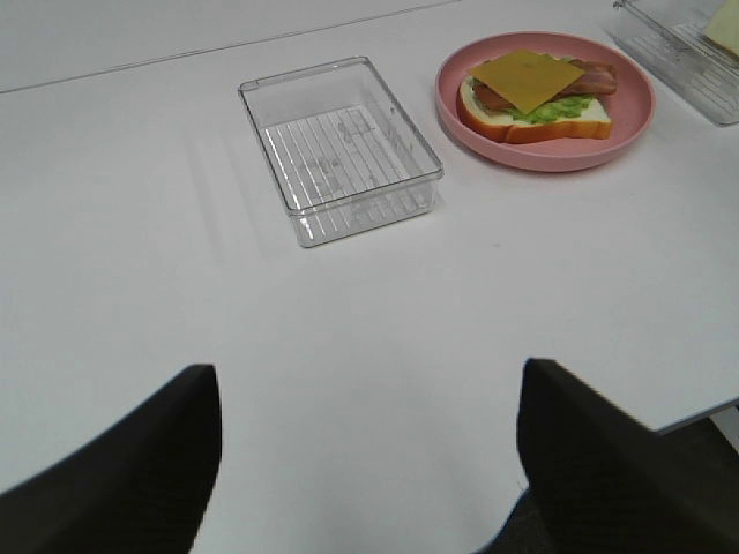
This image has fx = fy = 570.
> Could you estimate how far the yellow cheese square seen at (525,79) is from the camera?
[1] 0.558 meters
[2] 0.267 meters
1
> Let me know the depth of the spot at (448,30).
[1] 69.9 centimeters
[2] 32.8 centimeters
1
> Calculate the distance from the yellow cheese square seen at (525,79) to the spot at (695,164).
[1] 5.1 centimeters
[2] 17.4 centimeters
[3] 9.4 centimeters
2
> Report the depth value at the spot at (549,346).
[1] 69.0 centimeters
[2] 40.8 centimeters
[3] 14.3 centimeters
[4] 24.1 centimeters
2
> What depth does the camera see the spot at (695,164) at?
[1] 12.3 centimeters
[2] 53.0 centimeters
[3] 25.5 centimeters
2
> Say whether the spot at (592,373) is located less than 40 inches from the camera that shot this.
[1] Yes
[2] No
1
